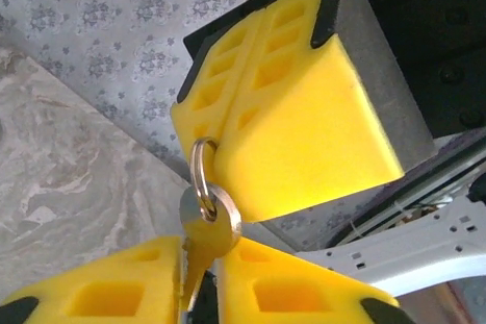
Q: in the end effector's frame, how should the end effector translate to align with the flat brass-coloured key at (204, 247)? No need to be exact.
Right 0 cm and up 1 cm
